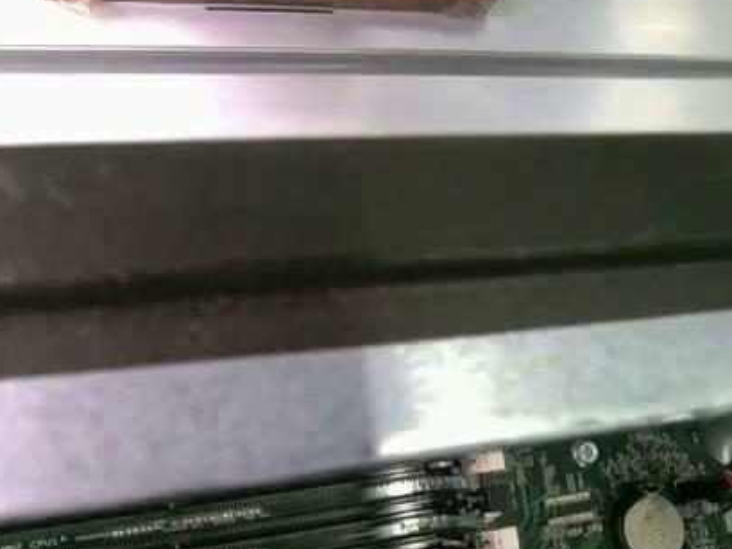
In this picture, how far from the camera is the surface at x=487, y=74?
26.4 centimeters
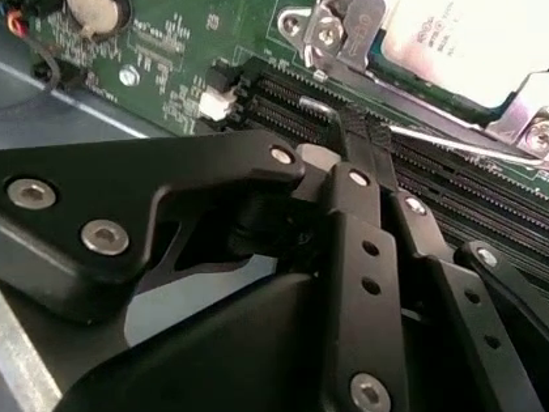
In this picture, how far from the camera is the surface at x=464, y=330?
8.2 centimeters
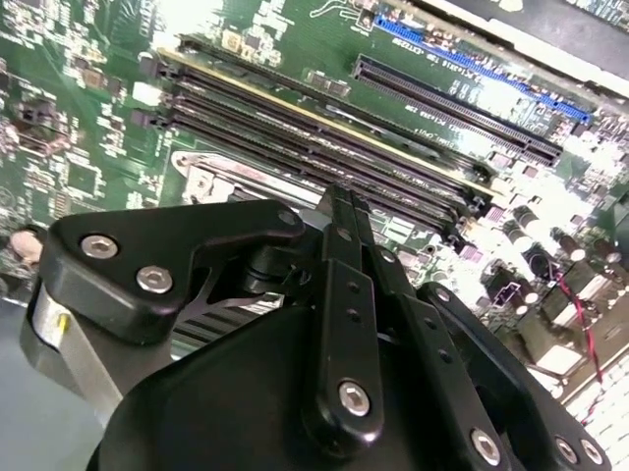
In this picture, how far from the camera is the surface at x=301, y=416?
6.3 centimeters
